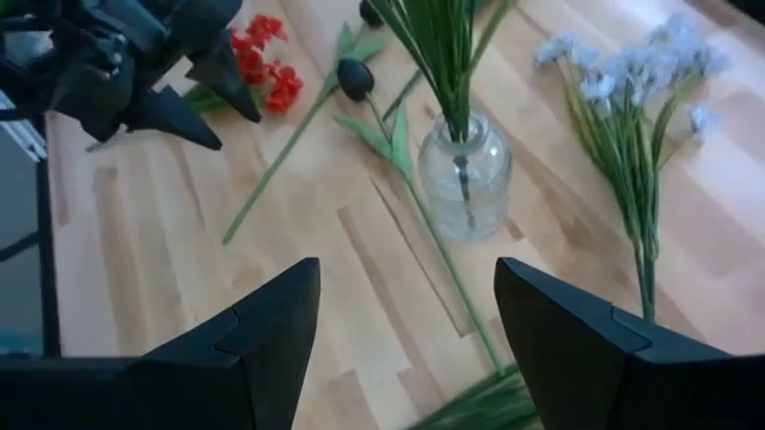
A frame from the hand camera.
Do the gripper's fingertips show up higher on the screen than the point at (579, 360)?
Yes.

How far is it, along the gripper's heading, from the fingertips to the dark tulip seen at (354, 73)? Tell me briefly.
The dark tulip seen at (354, 73): 32.3 cm.

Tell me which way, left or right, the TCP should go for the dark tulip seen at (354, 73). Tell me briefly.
left

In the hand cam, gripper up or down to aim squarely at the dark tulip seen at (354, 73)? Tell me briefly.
Up, as the camera sees it.

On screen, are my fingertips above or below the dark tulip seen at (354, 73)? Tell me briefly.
In the image, the fingertips are below the dark tulip seen at (354, 73).

